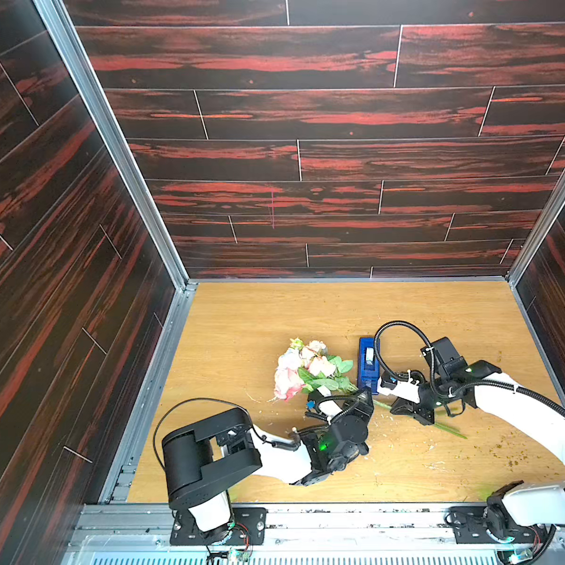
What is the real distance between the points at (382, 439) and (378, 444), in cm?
1.9
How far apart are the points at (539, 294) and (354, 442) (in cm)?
84.7
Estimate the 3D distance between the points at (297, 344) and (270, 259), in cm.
44.9
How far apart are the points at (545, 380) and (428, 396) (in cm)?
46.9
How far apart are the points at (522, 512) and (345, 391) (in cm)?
40.3
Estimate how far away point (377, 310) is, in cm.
114.1
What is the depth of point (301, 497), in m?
0.80
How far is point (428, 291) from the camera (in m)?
1.18
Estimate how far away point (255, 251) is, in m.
1.14
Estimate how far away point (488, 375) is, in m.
0.61
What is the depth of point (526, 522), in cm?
61.0
